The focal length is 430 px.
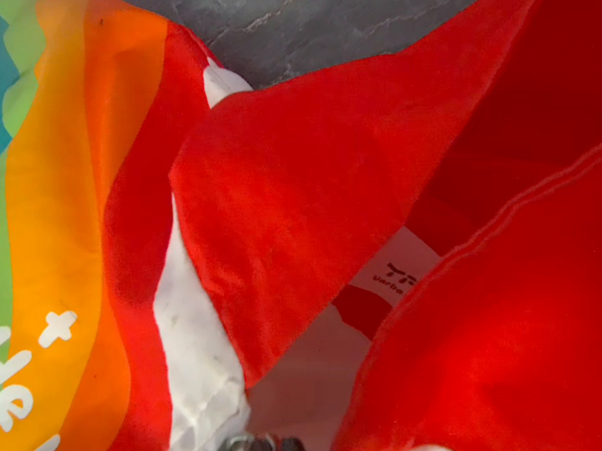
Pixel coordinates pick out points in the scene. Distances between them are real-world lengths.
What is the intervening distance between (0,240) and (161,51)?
101 mm

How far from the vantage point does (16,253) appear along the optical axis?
0.172m

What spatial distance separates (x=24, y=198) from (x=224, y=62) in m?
0.106

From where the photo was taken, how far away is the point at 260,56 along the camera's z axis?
195 mm

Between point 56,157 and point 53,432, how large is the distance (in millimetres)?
115

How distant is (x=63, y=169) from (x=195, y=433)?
12.3 cm

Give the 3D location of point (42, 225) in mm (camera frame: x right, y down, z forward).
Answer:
(-109, 0, 174)

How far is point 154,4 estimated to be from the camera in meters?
0.221

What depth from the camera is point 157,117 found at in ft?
0.578

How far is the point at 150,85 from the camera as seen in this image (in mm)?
179

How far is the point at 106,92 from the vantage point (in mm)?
177

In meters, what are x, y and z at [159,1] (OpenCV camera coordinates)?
(-0.074, -0.110, 0.218)

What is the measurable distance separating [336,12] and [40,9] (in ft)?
0.548

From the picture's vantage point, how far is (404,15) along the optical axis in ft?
0.537

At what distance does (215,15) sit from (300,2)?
46 millimetres

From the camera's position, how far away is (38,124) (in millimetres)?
178

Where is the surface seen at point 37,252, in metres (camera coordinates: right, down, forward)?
(-0.111, 0.010, 0.174)

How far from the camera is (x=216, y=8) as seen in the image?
203 mm
